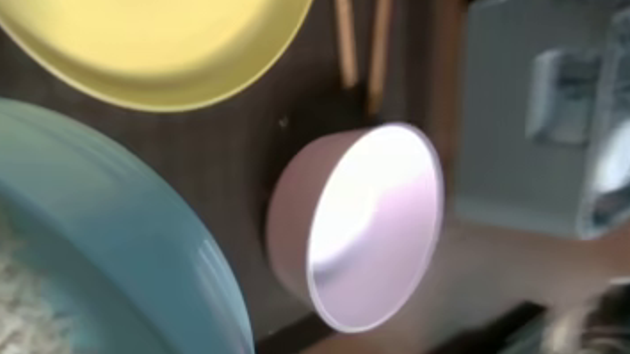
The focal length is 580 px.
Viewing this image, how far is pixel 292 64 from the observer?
1.058 ft

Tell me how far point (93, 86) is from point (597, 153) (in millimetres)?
332

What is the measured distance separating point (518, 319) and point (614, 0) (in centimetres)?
35.7

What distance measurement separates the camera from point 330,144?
1.056ft

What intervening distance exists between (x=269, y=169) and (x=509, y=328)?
39.8 cm

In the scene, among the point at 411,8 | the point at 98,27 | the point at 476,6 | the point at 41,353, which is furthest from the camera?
the point at 476,6

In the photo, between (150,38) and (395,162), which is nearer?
(150,38)

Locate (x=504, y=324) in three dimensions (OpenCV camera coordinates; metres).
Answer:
(0.193, 0.153, 0.612)

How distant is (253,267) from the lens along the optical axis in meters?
0.326

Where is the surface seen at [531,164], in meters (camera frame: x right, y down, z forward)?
(0.153, -0.008, 0.437)

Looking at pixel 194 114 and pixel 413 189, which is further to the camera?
pixel 413 189

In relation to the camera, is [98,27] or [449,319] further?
[449,319]

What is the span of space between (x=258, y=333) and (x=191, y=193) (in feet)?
0.342

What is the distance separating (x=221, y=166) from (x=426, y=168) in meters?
0.130

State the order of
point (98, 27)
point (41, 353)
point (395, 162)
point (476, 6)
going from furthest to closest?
1. point (476, 6)
2. point (395, 162)
3. point (98, 27)
4. point (41, 353)

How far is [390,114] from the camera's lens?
1.306 ft

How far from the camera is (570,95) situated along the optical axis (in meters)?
0.416

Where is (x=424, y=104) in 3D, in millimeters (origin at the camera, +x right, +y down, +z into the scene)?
(75, -51, 426)

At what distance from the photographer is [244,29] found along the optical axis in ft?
0.950

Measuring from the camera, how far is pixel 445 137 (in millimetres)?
462

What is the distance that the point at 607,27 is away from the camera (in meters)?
0.392

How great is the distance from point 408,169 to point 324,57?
0.085m

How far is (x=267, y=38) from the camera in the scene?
0.956 ft
